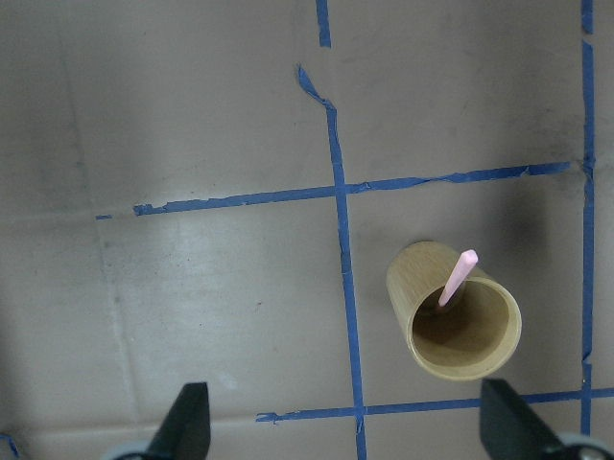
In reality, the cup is 0.082 meters wide.
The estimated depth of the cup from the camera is 0.372 meters.
